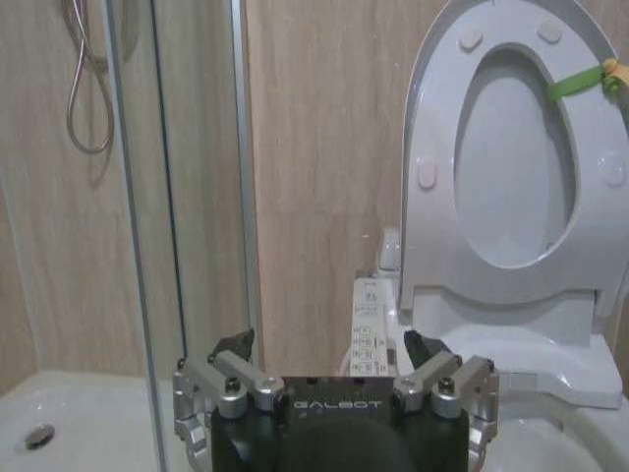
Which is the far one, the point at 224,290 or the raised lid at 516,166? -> the point at 224,290
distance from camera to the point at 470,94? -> 61.6 centimeters
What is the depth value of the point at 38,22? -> 100.9 centimeters
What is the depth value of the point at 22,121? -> 106.3 centimeters
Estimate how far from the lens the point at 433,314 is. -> 65.3 centimeters
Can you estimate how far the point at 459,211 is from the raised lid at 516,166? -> 12.5 centimeters
